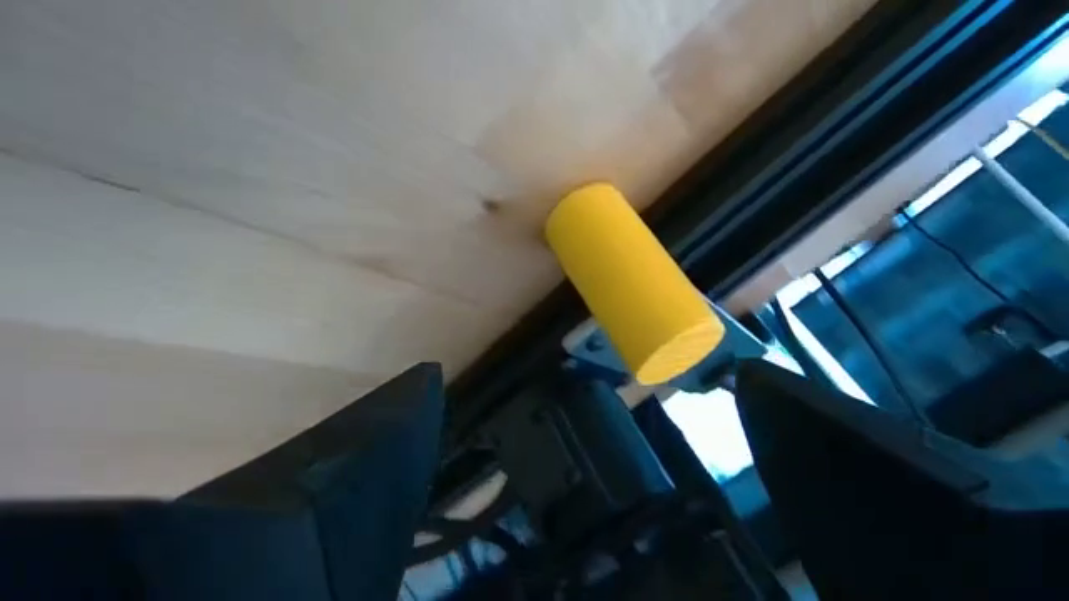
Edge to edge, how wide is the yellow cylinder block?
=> 3 cm.
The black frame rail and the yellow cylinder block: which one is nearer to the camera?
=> The yellow cylinder block.
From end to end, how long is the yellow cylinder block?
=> 7 cm.
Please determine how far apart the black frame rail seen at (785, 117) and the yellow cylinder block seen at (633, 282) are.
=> 9 cm.
